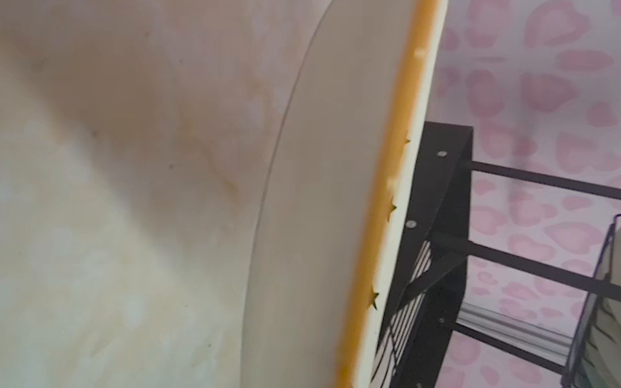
- The spot at (518,362) or the spot at (522,136), farther from camera?
- The spot at (518,362).
- what is distance of the spot at (192,297) to the camera
Use inches.
- 9.7 inches.
- Determine whether the spot at (434,300) or the spot at (211,93) is closer to the camera.
- The spot at (211,93).
- From where the camera is, is the spot at (208,69) the more distant one compared to the spot at (381,216)? Answer yes or no.
- Yes.
